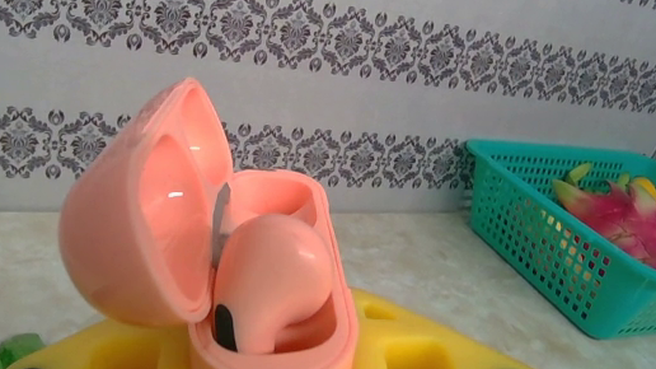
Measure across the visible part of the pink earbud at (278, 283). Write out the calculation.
Actual size: about 1.5 cm
Endpoints: (215, 283), (331, 283)
Size in the image = 331 - 215 = 116 px
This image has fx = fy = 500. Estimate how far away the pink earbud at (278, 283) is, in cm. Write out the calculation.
Distance from the camera = focal length * actual size / size in the image = 500 * 1.5 / 116 = 6.5 cm
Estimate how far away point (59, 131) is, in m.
0.454
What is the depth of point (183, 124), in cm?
9.2
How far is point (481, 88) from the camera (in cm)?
59.0
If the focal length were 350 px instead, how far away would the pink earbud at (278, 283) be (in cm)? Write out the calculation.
Distance from the camera = focal length * actual size / size in the image = 350 * 1.5 / 116 = 4.5 cm
